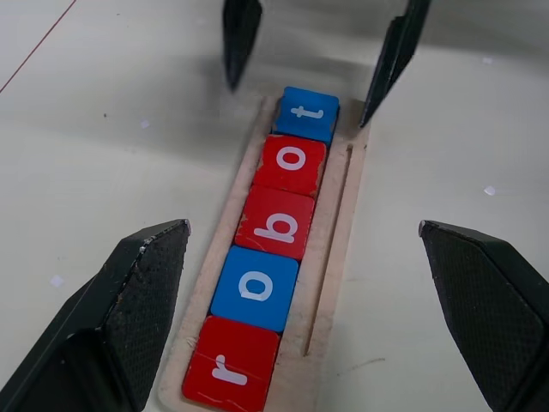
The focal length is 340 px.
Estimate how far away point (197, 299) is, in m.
0.14
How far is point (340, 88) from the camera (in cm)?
20.4
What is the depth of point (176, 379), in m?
0.12
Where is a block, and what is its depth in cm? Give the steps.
Position in the image: (227, 378)
Edge pixels: (192, 356), (270, 377)
Apparent span = sqrt((270 - 192)^2 + (377 - 356)^2) = 81 px
Physical span: about 3.0 cm
Depth = focal length * physical span / apparent span = 340 * 3.0 / 81 = 12.6 cm
